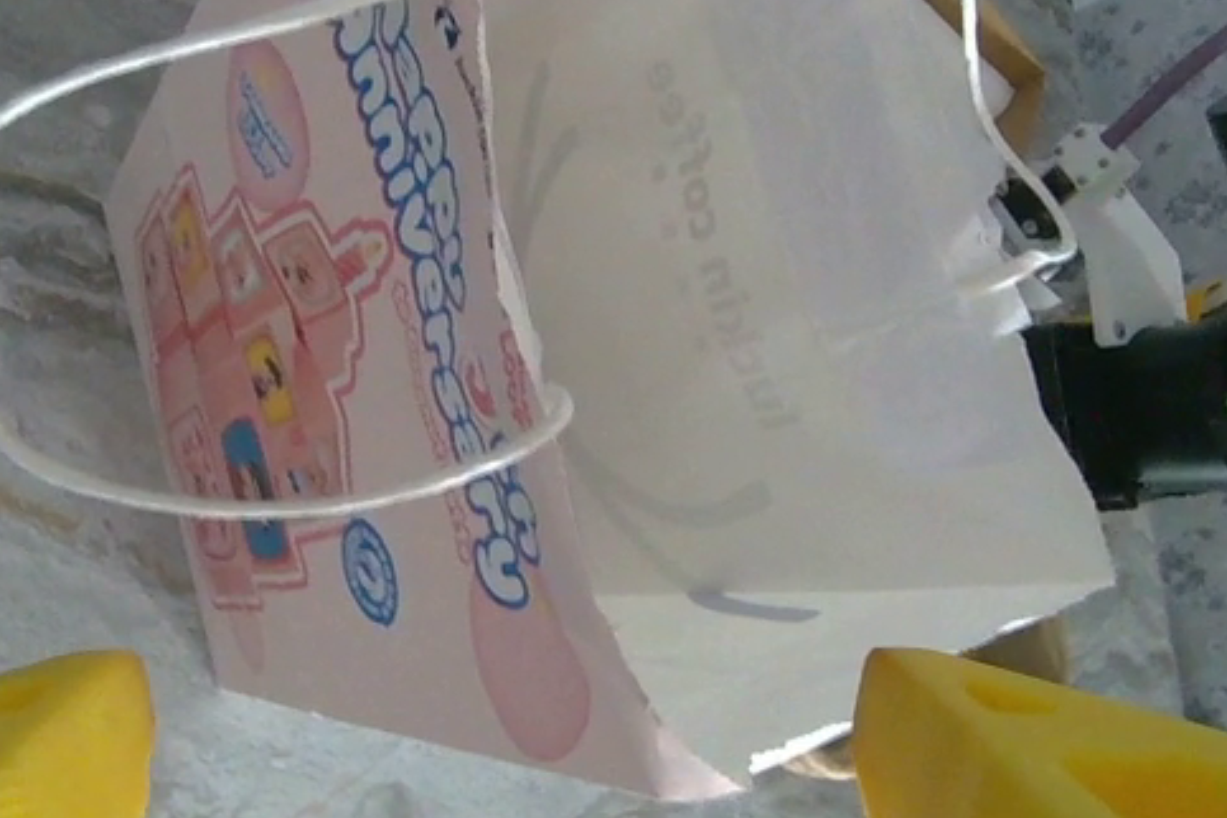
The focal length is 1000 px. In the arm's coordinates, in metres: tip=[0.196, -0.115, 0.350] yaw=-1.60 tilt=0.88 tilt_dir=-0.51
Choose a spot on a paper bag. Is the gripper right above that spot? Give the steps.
Paper bag: pixel (669, 171)
Spot straight below the gripper: (67, 658)
Offset right in the image ≈ 0.125 m
Offset up in the image ≈ 0.139 m
Image right, in the arm's axes = (cos(yaw), sin(yaw)) = (cos(-1.60), sin(-1.60)) = (-0.029, -1.000)
Image up, in the arm's axes = (-sin(yaw), cos(yaw)) = (1.000, -0.029)
Move = offset right × image right + offset up × image up = 0.125 × (-0.029, -1.000) + 0.139 × (1.000, -0.029) = (0.135, -0.129) m
Target = tip + move = (0.196, -0.115) + (0.135, -0.129) = (0.331, -0.244) m
Length of the move = √(0.135² + (-0.129)²) = 0.187 m
Lined up (within 0.02 m)? 0.187 ≥ 0.02, so no
